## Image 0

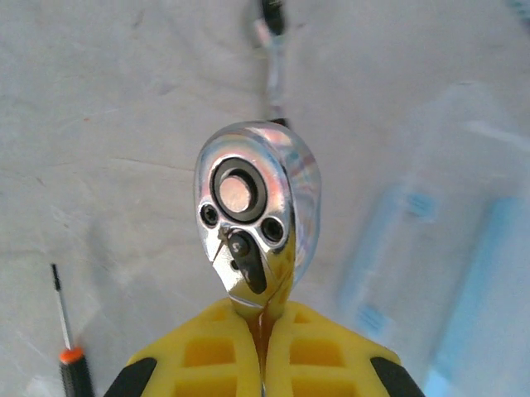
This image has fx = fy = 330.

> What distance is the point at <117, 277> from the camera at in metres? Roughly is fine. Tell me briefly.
Close to 0.19 m.
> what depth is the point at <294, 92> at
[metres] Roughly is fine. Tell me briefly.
Somewhere near 0.24 m.
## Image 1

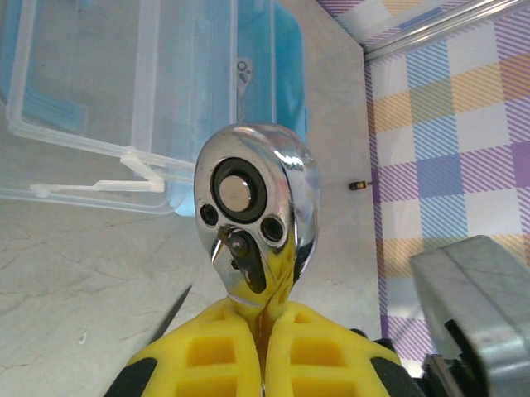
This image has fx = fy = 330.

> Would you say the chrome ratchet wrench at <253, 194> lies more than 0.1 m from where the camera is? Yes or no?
No.
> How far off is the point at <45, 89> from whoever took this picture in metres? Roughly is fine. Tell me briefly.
Maybe 0.25 m.
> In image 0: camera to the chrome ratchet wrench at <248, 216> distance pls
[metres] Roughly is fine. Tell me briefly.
Roughly 0.07 m.
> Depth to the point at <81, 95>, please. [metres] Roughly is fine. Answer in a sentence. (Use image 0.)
It's roughly 0.18 m from the lens.
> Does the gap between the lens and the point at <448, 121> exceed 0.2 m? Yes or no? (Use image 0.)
Yes.
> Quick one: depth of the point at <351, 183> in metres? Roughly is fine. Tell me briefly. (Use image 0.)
Estimated at 0.27 m.
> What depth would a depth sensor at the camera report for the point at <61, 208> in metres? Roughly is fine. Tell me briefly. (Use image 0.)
Somewhere near 0.18 m.
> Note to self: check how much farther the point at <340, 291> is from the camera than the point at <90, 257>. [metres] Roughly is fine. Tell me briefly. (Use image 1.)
Around 0.30 m deeper.
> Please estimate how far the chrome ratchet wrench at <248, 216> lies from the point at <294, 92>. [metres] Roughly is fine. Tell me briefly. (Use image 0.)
Estimated: 0.19 m.
